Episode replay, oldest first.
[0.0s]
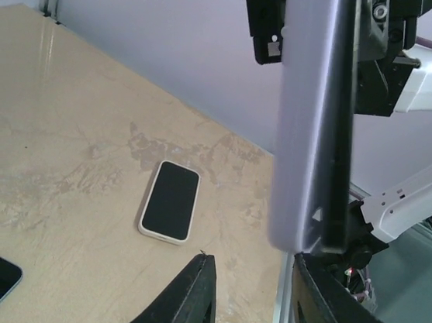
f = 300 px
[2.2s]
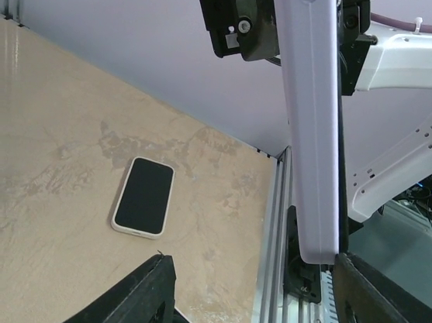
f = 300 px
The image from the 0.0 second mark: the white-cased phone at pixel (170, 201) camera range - 480 millimetres
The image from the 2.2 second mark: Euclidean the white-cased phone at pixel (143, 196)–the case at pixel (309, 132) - 444 millimetres
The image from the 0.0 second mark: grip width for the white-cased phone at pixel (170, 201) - 76 millimetres
